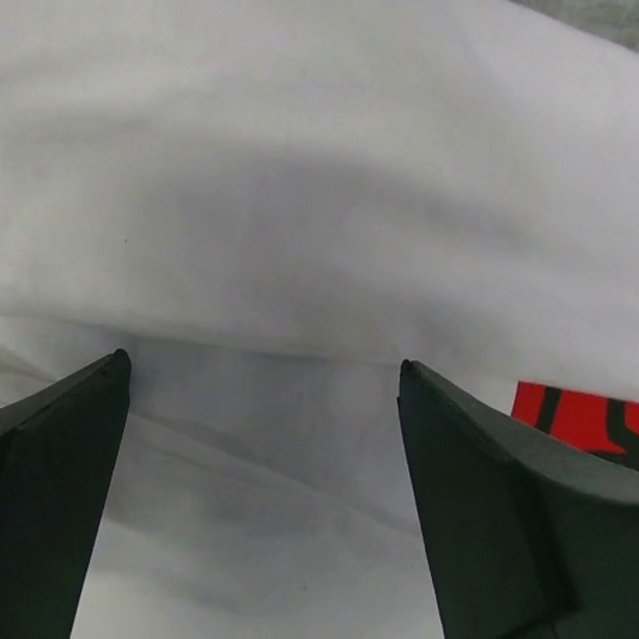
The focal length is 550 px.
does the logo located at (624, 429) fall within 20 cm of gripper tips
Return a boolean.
True
